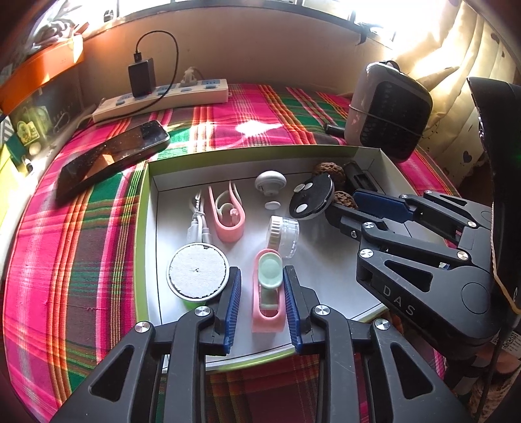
Prompt: What's the black disc's width? A rough figure will do. Tell me briefly.
Response: It measures about 0.04 metres.

Prompt: what is distance between the white puck @ (197, 272) and the black disc @ (313, 200)
A rough figure will do. Tell me briefly.
Response: Somewhere around 0.10 metres.

Prompt: what is distance of the black disc to the camera
A rough figure will do. Tell me briefly.
Response: Roughly 0.15 metres.

Prompt: Depth of the phone from the viewer? A rough figure will do. Tell me briefly.
Response: Roughly 0.17 metres from the viewpoint.

